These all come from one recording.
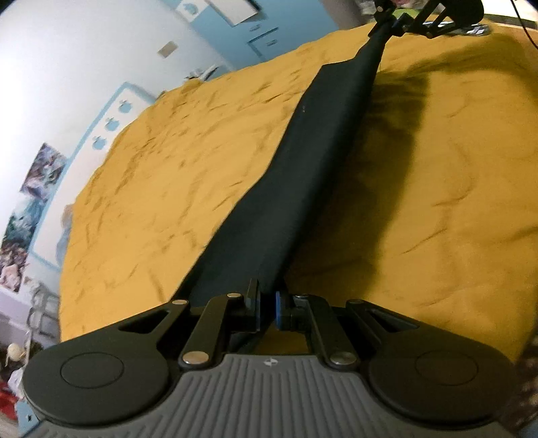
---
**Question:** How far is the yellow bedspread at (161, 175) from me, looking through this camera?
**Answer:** approx. 28.6 inches

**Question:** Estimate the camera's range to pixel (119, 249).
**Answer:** approx. 27.5 inches

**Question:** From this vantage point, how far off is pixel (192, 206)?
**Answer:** approx. 18.9 inches

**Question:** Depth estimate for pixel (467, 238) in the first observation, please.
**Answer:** approx. 5.4 inches

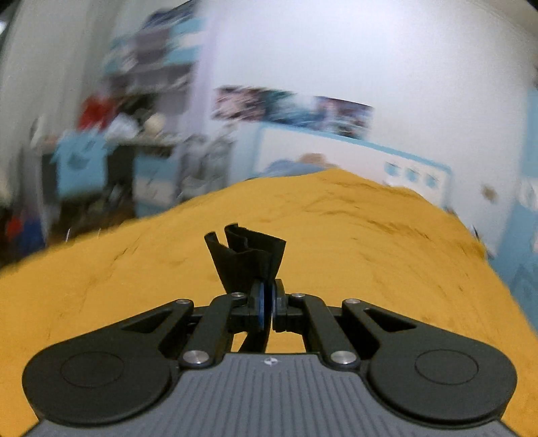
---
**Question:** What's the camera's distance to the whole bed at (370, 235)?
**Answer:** approx. 41.9 inches

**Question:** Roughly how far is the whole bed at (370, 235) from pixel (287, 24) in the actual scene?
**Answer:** approx. 67.8 inches

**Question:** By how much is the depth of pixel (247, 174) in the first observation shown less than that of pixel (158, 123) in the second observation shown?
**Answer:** 47.8 inches

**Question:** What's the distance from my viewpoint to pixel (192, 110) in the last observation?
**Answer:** approx. 69.2 inches

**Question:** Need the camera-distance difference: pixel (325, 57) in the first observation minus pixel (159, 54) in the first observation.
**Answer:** approx. -45.0 inches

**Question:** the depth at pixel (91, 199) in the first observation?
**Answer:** approx. 47.3 inches

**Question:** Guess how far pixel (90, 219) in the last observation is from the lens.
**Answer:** approx. 67.2 inches

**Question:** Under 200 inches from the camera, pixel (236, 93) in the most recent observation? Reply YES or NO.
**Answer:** YES

